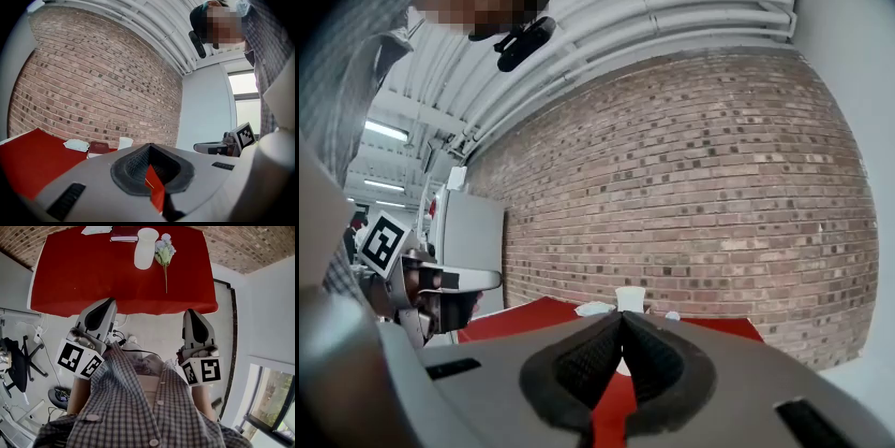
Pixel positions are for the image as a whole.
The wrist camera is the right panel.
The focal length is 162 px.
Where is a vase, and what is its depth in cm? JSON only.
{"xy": [629, 301], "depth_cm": 39.3}
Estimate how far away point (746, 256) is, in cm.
62.6
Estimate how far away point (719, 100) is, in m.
0.69
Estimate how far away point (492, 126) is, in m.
1.38
